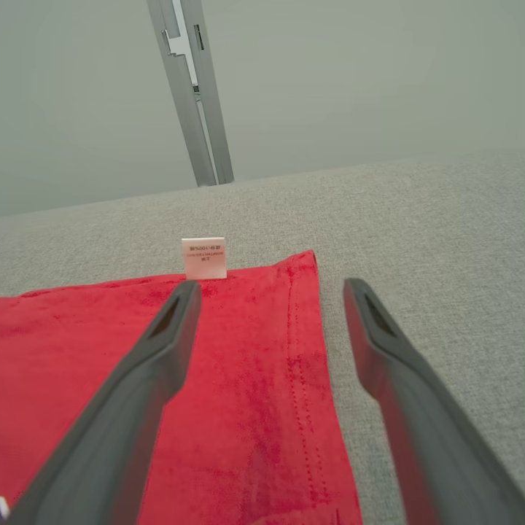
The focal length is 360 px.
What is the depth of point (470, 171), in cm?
34.5
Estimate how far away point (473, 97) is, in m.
0.626
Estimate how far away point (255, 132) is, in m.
0.656
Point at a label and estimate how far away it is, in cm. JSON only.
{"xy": [202, 250], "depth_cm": 22.2}
